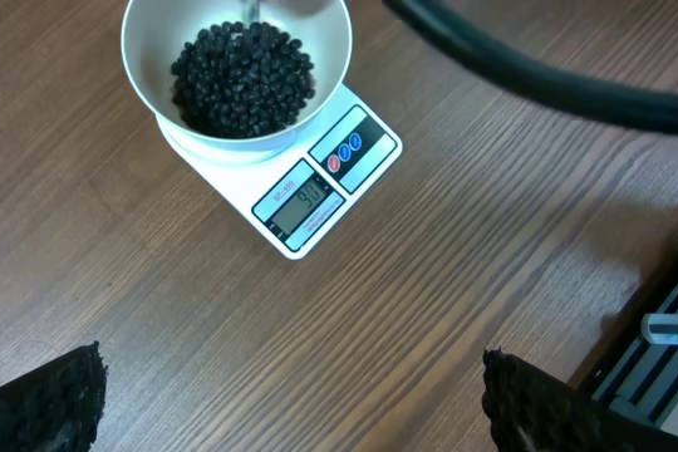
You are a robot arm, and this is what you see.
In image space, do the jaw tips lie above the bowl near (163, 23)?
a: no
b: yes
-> a
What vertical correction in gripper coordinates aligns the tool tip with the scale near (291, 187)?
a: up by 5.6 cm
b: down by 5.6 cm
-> b
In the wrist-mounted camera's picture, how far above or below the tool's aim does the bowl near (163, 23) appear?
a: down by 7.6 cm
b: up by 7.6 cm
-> b
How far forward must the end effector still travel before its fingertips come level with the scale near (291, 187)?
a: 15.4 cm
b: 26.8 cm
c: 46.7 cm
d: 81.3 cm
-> b
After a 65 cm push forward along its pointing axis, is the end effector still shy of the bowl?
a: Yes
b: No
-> b
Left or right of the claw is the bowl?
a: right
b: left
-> b
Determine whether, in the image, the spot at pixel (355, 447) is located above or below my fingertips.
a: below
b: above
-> a
